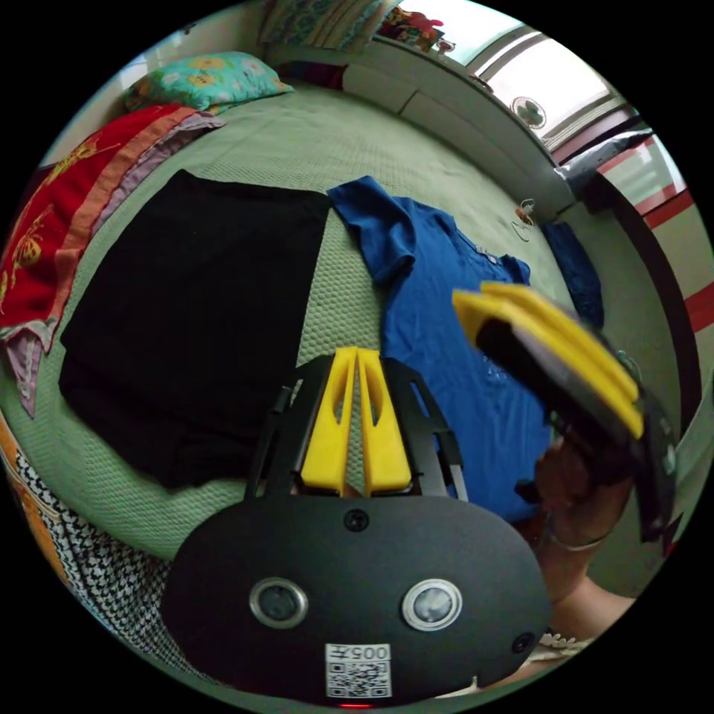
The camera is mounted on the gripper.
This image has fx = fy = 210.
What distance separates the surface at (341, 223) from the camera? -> 278 millimeters
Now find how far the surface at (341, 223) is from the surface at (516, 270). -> 488 millimeters
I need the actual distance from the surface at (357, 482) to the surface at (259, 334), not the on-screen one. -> 202 millimeters
